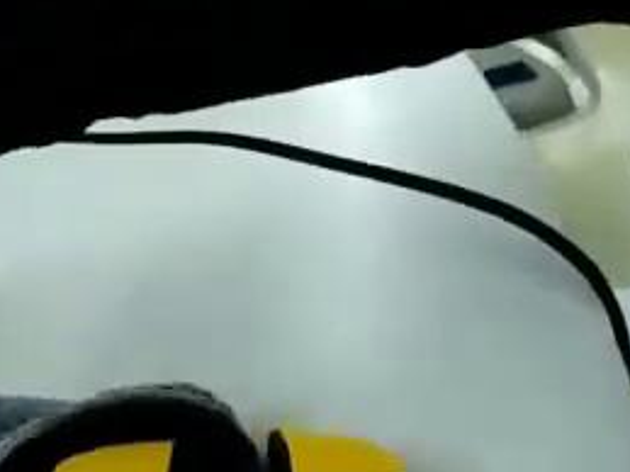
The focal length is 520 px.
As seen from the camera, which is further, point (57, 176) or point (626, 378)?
point (57, 176)

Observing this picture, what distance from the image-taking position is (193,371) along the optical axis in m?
0.165

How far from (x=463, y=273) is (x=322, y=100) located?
0.721ft

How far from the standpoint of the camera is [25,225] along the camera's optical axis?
13.55 inches

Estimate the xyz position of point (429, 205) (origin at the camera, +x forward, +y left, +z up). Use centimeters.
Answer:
(20.5, -4.6, 1.2)

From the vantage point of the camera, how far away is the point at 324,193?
24.0cm

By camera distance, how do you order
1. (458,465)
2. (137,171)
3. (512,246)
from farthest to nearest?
(137,171), (512,246), (458,465)

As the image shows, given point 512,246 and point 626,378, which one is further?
point 512,246

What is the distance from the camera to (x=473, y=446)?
0.113m

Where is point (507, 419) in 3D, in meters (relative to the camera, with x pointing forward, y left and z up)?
(0.116, -0.049, -0.045)

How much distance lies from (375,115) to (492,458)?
227 millimetres

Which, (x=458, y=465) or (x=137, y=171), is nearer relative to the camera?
(x=458, y=465)

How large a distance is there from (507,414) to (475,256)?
2.54 inches

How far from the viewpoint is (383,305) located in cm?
16.5

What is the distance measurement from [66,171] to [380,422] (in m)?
0.407

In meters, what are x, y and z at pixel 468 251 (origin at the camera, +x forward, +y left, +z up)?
(0.173, -0.053, -0.006)

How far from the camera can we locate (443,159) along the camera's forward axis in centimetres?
23.1

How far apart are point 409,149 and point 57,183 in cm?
31.5

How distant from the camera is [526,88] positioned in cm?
85.0

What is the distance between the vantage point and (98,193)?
345 millimetres

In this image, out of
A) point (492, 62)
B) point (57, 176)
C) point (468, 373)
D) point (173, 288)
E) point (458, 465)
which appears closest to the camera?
point (458, 465)

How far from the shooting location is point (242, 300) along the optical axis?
0.190 metres
